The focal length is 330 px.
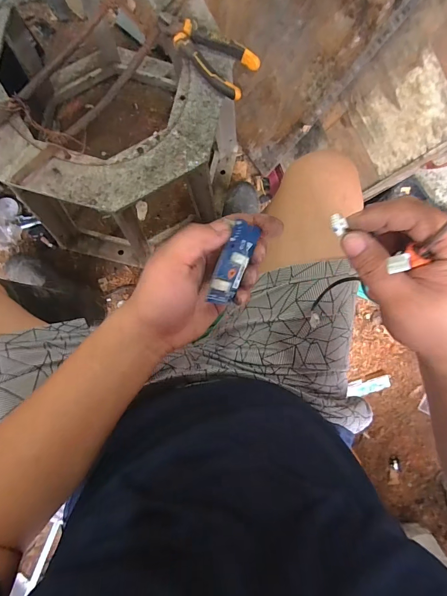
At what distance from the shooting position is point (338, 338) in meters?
0.402

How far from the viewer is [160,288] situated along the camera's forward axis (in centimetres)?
22.9

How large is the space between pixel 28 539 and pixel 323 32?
0.833 metres

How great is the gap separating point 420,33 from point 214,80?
1.134ft

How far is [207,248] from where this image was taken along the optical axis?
0.761ft

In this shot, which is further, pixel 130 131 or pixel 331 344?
pixel 130 131

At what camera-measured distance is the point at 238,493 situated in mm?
240

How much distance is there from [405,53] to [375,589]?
715 mm

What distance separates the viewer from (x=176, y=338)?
0.267 metres

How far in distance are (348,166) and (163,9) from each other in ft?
1.222

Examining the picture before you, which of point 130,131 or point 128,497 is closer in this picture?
point 128,497

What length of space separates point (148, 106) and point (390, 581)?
3.164 feet

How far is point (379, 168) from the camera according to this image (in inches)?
26.39

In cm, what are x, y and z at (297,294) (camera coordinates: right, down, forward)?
(8.9, -0.4, 39.4)

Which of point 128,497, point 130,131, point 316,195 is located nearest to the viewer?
point 128,497

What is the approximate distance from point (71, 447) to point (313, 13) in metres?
0.771

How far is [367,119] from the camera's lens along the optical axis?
644 mm

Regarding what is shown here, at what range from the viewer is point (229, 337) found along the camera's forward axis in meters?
0.463

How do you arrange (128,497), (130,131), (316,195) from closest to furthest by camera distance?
(128,497), (316,195), (130,131)

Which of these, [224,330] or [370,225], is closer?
[370,225]

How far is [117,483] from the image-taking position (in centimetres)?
25.9

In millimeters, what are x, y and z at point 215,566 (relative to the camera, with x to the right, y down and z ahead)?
(-5, 158, 194)

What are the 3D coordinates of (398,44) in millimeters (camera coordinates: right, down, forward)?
(295, -426, 553)
